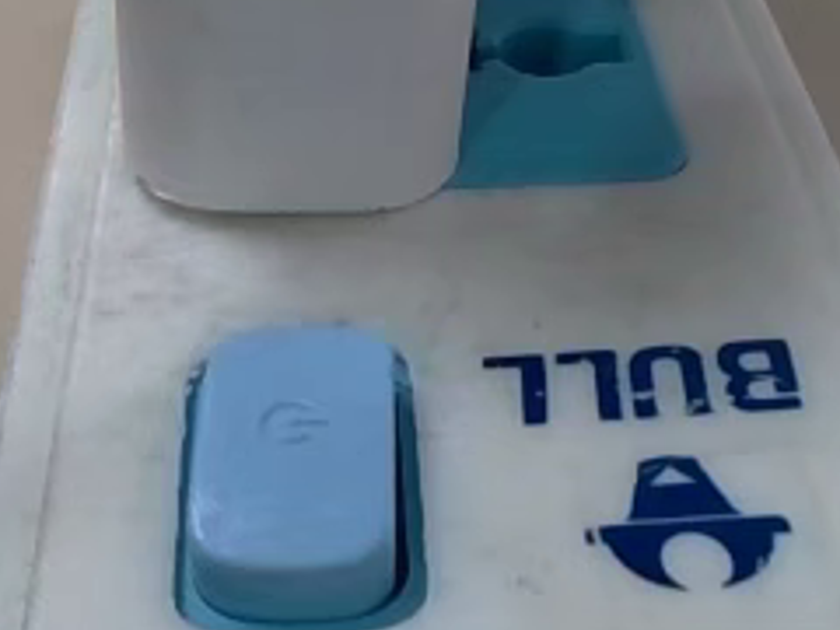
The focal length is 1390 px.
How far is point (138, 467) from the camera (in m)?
0.075
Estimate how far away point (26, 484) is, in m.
0.074
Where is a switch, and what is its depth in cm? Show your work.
Pixel: (292, 523)
Edges: (187, 476), (397, 476)
Span in pixels = 397 − 187 = 210 px
True span ≈ 1.1 cm
Depth = focal length × true span ÷ span in pixels = 1390 × 1.1 ÷ 210 = 7.3 cm
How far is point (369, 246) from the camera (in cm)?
8.7
